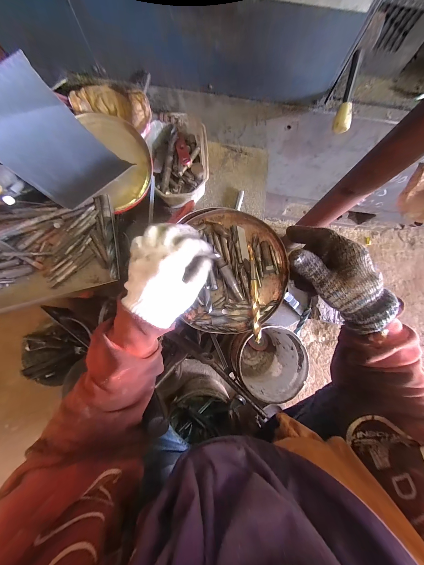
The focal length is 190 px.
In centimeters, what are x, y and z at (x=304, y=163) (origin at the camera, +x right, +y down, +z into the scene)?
(23.0, -29.8, 48.5)

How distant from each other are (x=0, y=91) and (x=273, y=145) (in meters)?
0.471

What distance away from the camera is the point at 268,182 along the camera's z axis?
0.564 metres

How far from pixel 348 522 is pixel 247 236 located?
33.4 centimetres

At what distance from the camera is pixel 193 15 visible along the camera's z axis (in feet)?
0.945

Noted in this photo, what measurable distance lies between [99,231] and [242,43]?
36.8cm

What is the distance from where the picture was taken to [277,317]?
0.637 meters

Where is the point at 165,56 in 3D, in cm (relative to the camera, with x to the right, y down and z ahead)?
(-7.8, -38.2, 32.7)

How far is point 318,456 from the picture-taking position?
25.1 cm

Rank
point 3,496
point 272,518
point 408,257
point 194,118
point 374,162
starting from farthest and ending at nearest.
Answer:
1. point 408,257
2. point 194,118
3. point 374,162
4. point 3,496
5. point 272,518

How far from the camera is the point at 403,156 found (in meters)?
0.289

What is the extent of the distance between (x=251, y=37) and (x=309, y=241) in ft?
1.043

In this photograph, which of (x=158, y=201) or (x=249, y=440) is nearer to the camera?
(x=249, y=440)

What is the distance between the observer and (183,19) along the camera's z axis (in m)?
0.293

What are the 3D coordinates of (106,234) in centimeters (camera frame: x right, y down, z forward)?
(-17.1, -7.7, 31.3)

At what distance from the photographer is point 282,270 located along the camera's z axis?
31.3 cm

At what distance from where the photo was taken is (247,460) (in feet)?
0.855

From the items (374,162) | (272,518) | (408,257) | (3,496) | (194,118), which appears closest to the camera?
(272,518)

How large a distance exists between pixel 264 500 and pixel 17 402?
0.799 m

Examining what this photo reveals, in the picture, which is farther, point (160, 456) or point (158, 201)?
point (158, 201)

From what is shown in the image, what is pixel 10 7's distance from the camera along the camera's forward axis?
0.277m

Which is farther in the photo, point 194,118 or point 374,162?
point 194,118

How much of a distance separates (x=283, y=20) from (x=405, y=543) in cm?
60.0
